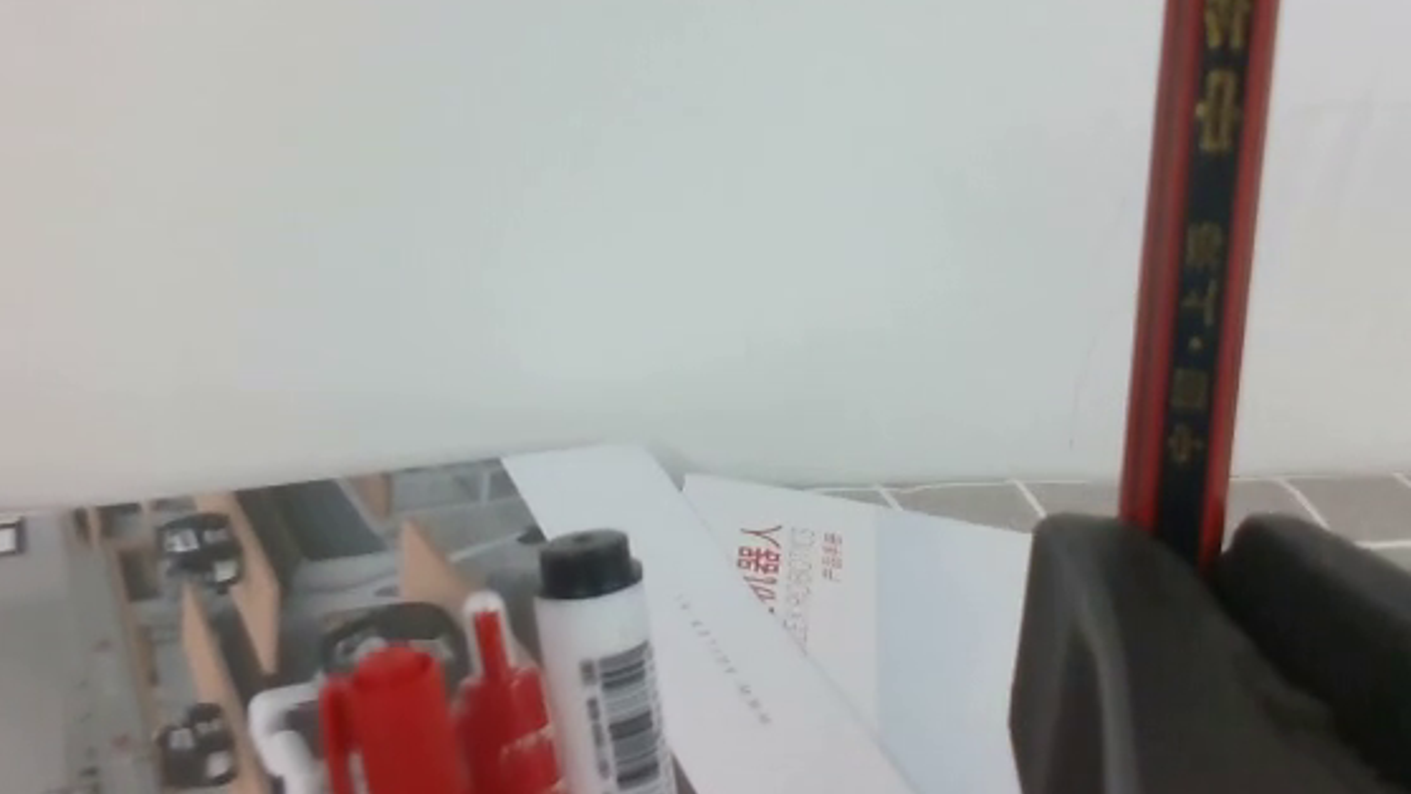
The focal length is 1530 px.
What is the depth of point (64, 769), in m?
0.347
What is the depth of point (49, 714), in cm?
36.4
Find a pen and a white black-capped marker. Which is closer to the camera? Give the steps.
Pen: pixel (1207, 112), depth ≈ 10.5 cm
White black-capped marker: pixel (608, 691), depth ≈ 21.4 cm
Compare the depths: 10.5 < 21.4
Closer: pen
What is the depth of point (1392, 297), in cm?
50.2
